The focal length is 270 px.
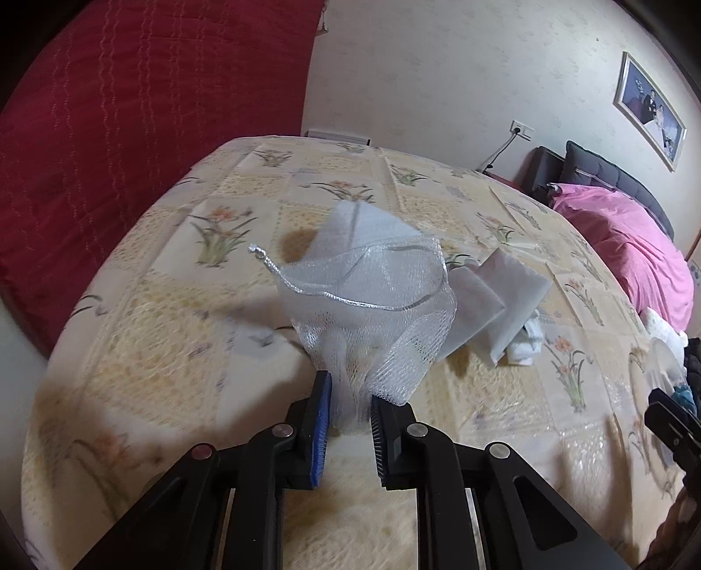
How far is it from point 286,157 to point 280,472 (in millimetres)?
376

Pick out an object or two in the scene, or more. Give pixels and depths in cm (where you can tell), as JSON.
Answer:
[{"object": "crumpled white cloth", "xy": [525, 342], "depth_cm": 15.8}, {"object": "white mesh drawstring bag", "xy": [373, 302]}]

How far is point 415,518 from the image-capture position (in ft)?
0.31

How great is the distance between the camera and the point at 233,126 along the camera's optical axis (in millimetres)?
634

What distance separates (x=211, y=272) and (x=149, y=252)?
6.9 cm

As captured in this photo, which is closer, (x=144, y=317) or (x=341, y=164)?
(x=144, y=317)

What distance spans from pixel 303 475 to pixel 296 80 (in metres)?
1.58

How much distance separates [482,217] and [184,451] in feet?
1.25

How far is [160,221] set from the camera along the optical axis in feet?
0.65

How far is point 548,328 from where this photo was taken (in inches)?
7.87

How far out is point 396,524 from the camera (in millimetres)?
93

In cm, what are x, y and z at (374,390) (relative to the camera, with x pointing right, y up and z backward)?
(0.9, -3.1, -10.2)

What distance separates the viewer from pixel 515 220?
0.34 metres

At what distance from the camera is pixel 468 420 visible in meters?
0.13

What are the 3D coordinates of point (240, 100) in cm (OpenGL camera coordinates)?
(-35.3, 65.6, -60.7)

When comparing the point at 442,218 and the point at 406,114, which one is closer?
the point at 442,218

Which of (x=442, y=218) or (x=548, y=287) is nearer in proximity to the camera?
(x=548, y=287)

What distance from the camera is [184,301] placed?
0.15 meters
